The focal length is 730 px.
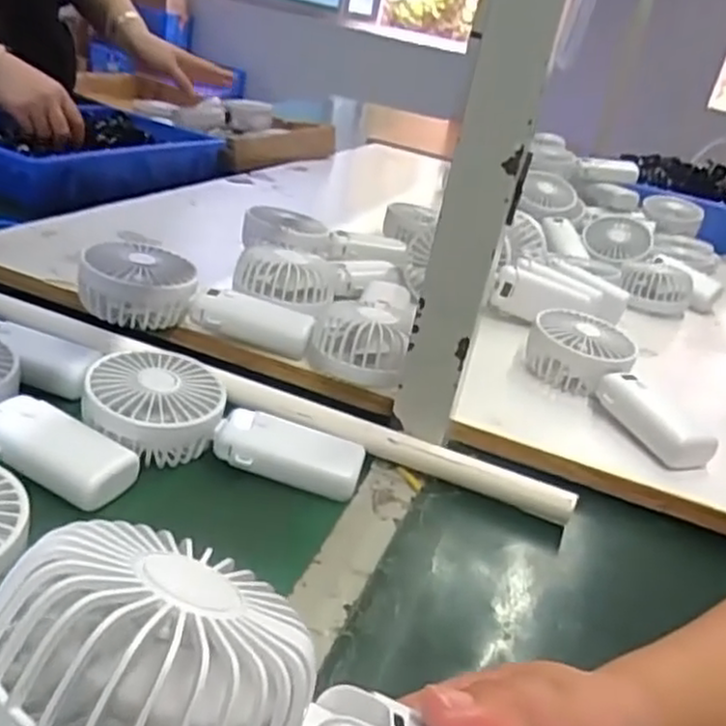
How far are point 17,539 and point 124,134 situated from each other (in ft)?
2.90

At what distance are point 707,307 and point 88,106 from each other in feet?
2.98

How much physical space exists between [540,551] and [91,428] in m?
0.28

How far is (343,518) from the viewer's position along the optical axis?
44.0 centimetres

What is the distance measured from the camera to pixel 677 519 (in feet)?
1.61

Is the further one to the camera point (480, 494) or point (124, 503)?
point (480, 494)

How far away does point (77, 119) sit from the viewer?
96.4 centimetres

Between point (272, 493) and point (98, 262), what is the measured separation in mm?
224

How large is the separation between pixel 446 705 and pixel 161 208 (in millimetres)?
721

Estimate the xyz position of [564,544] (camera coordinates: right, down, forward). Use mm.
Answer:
(126, 113, 459)

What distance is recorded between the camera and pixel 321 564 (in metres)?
0.40

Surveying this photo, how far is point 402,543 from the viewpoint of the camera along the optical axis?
0.42 metres

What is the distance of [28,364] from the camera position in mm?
498

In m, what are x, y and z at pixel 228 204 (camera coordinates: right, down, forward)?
(-0.170, -0.200, 0.925)

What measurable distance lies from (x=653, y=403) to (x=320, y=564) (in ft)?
0.93

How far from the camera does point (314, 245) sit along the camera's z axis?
733 mm

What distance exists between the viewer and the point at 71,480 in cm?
40.9

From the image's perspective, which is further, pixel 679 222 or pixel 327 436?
pixel 679 222

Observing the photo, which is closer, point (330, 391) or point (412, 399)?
point (412, 399)

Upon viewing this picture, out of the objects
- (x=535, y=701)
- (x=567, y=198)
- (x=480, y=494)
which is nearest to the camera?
(x=535, y=701)

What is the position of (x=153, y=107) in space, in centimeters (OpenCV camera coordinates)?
(-36.5, -44.6, 128.1)

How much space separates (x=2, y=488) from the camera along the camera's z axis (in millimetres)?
354

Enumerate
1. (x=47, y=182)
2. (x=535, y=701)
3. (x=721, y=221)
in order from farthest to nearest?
1. (x=721, y=221)
2. (x=47, y=182)
3. (x=535, y=701)
